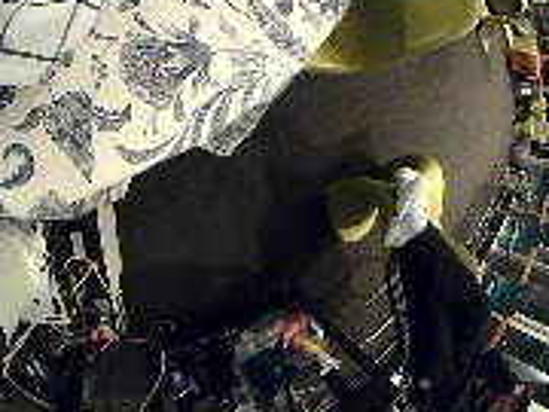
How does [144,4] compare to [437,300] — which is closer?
[144,4]

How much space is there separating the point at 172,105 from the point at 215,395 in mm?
1302

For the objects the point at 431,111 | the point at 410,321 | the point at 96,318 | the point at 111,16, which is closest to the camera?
the point at 111,16

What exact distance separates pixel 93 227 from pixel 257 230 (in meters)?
0.770

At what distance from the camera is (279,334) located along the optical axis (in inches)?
40.41

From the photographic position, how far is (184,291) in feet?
3.474

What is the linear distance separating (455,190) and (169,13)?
3.016m

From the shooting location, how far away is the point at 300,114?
1135 mm

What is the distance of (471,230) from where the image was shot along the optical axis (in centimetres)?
282.8

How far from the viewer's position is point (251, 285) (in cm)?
123.4

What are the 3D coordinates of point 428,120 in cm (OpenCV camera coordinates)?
(134.2, -72.6, 166.9)

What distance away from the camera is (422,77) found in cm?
151.9

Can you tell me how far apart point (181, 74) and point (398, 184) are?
0.830m

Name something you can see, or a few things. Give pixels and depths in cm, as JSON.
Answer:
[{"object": "patterned tablecloth", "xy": [123, 32], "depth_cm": 15.0}]

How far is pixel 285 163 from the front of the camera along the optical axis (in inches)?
45.91

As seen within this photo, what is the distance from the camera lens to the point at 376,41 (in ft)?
1.776

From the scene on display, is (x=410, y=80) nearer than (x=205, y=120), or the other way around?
(x=205, y=120)

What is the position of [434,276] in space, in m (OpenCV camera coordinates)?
(0.627, 0.284, 0.768)
